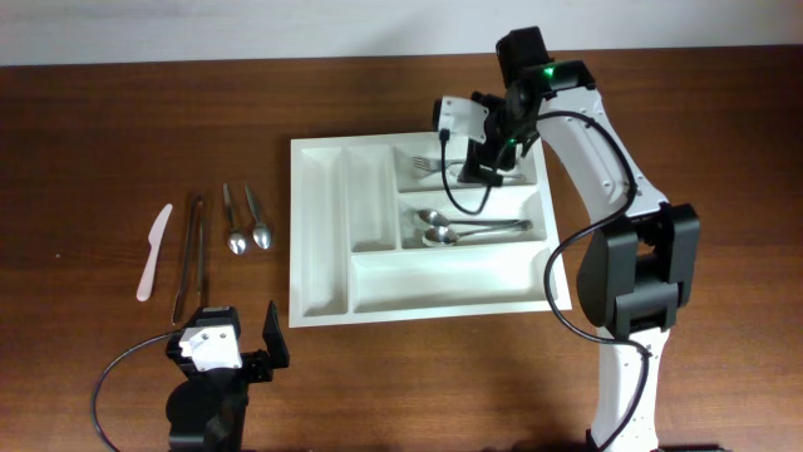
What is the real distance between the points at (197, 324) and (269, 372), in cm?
13.1
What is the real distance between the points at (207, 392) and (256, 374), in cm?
13.1
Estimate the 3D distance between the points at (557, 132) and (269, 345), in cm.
43.6
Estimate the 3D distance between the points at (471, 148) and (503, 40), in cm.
15.3
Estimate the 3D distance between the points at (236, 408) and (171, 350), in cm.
11.6
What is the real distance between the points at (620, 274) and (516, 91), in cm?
25.2
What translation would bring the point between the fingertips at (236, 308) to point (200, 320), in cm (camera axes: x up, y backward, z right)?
-1.6, 0.8, -4.7
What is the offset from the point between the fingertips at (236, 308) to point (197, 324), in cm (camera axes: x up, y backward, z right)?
-2.1, 0.8, -5.0
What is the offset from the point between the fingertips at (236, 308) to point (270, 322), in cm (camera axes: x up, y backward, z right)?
-1.1, 4.8, 5.7
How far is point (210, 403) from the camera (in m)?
0.589
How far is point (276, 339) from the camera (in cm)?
71.8
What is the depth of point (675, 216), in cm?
52.7
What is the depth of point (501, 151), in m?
0.818
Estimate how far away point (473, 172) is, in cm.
81.6
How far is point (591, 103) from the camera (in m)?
0.621
